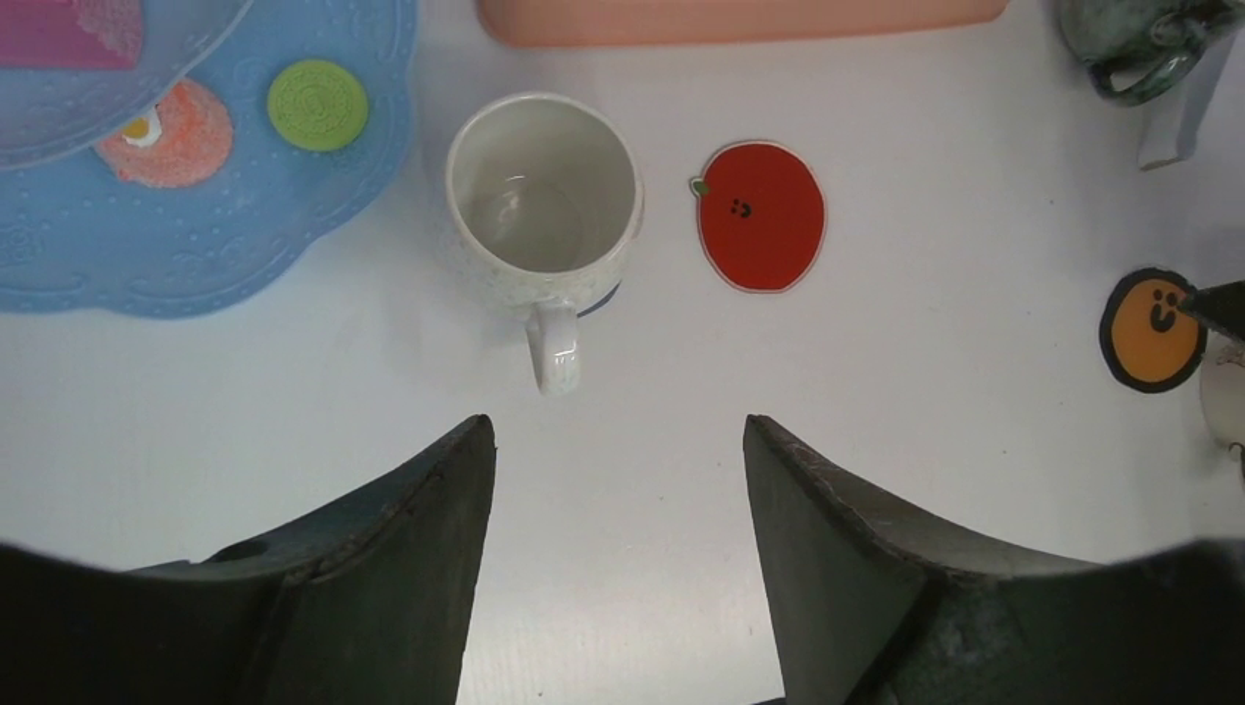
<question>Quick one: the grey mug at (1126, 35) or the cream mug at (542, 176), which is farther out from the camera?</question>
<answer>The grey mug.</answer>
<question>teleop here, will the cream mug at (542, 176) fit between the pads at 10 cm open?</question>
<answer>Yes.</answer>
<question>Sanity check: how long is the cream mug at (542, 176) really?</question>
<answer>10.6 cm.</answer>
